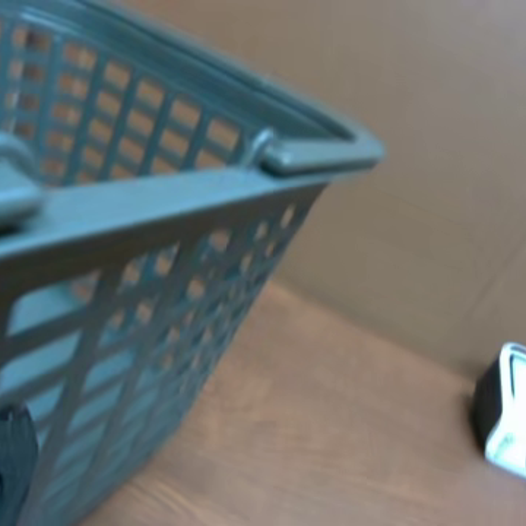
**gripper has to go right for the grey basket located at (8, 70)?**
No.

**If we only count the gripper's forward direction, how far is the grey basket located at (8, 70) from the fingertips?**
Approx. 31.1 centimetres.

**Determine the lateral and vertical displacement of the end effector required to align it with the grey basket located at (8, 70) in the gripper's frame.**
20.1 centimetres left and 4.7 centimetres up.

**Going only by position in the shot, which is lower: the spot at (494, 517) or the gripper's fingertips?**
The spot at (494, 517).

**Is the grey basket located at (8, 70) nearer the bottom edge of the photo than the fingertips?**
No.

